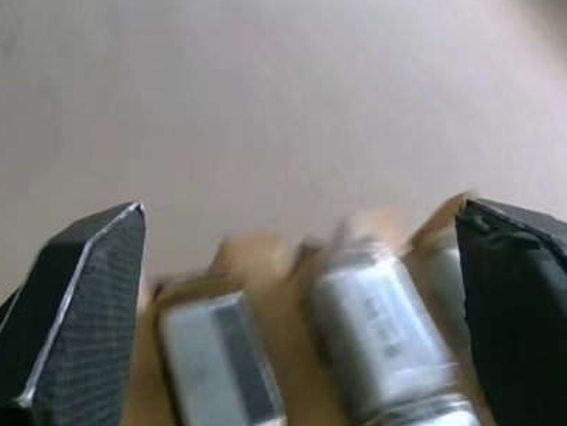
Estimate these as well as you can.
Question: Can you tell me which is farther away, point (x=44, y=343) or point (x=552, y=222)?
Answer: point (x=552, y=222)

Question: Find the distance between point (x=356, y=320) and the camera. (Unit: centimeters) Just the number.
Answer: 17.1

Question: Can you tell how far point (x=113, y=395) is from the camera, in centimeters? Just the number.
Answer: 8.0

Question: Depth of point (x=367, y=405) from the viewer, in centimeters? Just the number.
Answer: 15.9

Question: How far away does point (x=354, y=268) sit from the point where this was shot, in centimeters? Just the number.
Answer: 18.1

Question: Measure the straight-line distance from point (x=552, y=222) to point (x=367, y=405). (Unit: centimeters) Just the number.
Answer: 9.4

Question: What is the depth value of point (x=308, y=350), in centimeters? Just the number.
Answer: 17.6

